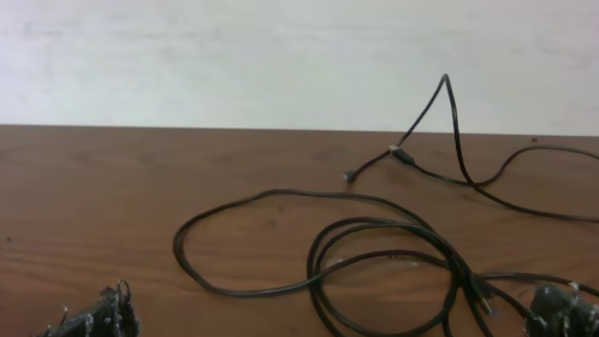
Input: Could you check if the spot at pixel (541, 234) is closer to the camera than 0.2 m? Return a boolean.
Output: false
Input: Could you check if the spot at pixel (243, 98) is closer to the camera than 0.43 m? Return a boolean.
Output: false
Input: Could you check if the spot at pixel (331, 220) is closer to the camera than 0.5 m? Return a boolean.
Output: true
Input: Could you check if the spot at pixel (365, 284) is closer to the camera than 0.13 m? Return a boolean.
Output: false
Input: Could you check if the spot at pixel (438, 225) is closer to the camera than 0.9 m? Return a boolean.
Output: true
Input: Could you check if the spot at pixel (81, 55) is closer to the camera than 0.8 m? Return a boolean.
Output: true
